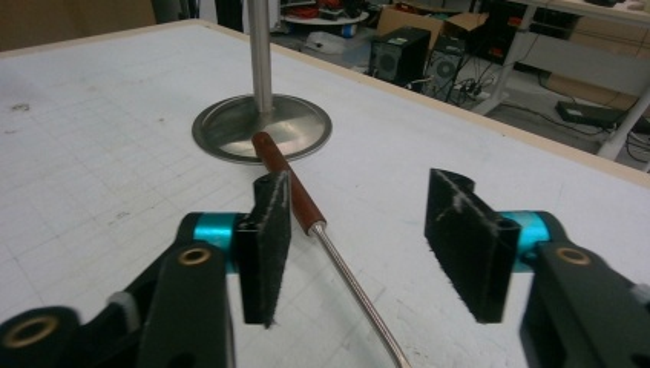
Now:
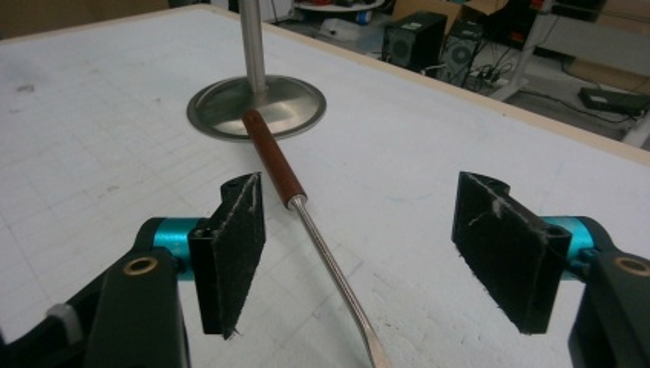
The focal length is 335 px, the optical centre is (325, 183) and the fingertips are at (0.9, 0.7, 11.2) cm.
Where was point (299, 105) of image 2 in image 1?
[305, 125]
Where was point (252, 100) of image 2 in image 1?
[258, 121]
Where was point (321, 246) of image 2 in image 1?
[344, 270]
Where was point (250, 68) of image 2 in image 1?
[257, 86]
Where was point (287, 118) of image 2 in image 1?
[294, 139]
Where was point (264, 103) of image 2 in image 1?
[270, 123]
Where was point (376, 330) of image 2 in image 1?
[406, 357]
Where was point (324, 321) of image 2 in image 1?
[353, 351]
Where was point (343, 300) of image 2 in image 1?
[371, 326]
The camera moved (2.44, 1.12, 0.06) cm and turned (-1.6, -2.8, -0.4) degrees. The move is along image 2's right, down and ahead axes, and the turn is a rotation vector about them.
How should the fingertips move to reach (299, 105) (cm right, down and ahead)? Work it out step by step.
Same point in image 1: (305, 125)
Lens distortion: small
With the camera's turn undone = (305, 125) rotated by (1.6, 2.8, 0.4) degrees = (322, 115)
Disparity in x = 322 − 299 = 23 px
Pixels from centre = 322 − 325 = -3 px
Depth = (focal length × move right − pixels from centre × move ahead) / disparity = (335 × 2.44 − (-3) × 0.06) / 23 = (817.4 − (-0.18)) / 23 = 817.58 / 23 = 35.5 cm
Right of the camera = (x − centre x) × depth / focal length = (299 − 325) × 35.5 / 335 = -2.8 cm
Down from the camera = (y − centre y) × depth / focal length = (105 − 183) × 35.5 / 335 = -8.3 cm
Offset = (right, down, depth) − fingertips = (-2.8, -8.3, 35.5) − (0.9, 0.7, 11.2) = (-3.7, -9.0, 24.3) cm
Between the fingers? no
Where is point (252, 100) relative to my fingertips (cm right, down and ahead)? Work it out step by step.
Same point in image 1: (258, 121)
Lens distortion: small
With the camera's turn undone = (258, 121) rotated by (1.6, 2.8, 0.4) degrees = (275, 111)
Disparity in x = 275 − 252 = 23 px
Pixels from centre = 275 − 325 = -50 px
Depth = (focal length × move right − pixels from centre × move ahead) / disparity = (335 × 2.44 − (-50) × 0.06) / 23 = (817.4 − (-3)) / 23 = 820.4 / 23 = 35.7 cm
Right of the camera = (x − centre x) × depth / focal length = (252 − 325) × 35.7 / 335 = -7.8 cm
Down from the camera = (y − centre y) × depth / focal length = (100 − 183) × 35.7 / 335 = -8.8 cm
Offset = (right, down, depth) − fingertips = (-7.8, -8.8, 35.7) − (0.9, 0.7, 11.2) = (-8.7, -9.5, 24.5) cm
Between the fingers? no
